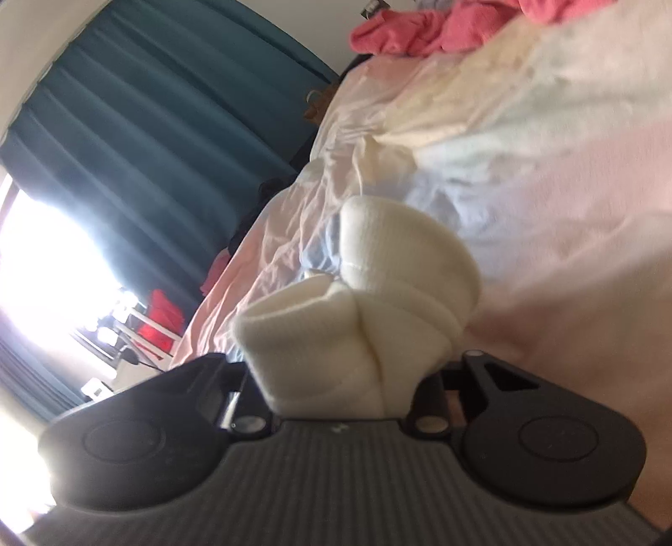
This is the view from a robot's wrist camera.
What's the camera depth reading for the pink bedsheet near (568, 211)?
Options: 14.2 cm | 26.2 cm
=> 14.2 cm
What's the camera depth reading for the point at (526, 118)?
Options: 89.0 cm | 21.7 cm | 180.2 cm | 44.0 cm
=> 21.7 cm
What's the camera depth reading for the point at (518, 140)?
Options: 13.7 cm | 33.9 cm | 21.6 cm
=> 21.6 cm
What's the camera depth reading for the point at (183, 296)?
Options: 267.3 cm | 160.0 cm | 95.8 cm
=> 160.0 cm
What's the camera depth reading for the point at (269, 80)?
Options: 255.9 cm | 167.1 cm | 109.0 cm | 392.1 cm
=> 167.1 cm
